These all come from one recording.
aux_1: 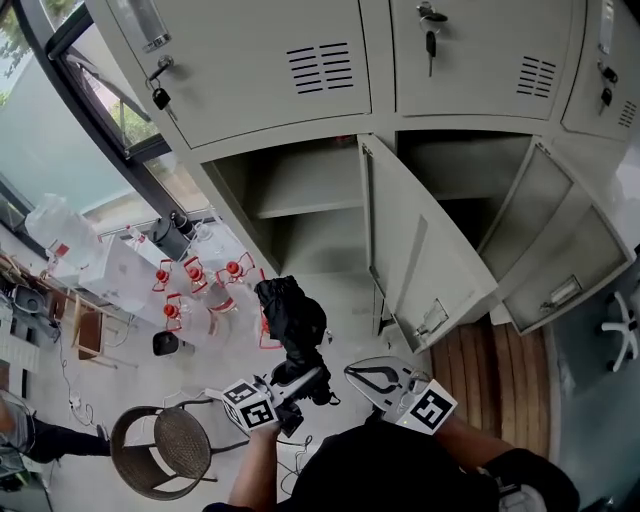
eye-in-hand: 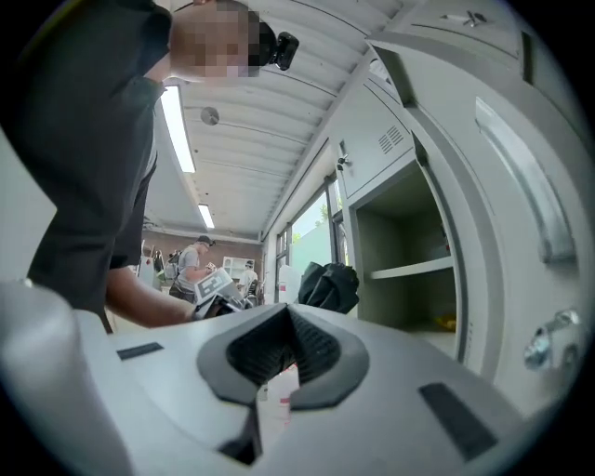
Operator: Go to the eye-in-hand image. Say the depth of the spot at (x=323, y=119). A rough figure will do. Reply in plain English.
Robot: 1.4 m from the camera.
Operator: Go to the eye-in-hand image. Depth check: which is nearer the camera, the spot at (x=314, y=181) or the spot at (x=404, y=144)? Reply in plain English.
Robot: The nearer one is the spot at (x=404, y=144).
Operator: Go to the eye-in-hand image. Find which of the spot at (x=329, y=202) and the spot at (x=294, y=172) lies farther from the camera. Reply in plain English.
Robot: The spot at (x=294, y=172) is further away.
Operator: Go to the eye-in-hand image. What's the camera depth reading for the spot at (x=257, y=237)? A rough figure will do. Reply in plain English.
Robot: Roughly 4.6 m.
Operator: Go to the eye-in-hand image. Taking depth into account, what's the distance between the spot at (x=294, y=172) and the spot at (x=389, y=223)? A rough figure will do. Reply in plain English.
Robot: 2.1 m
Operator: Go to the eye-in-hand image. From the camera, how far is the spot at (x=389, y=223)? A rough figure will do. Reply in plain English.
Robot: The camera is 0.5 m from the spot at (x=389, y=223).
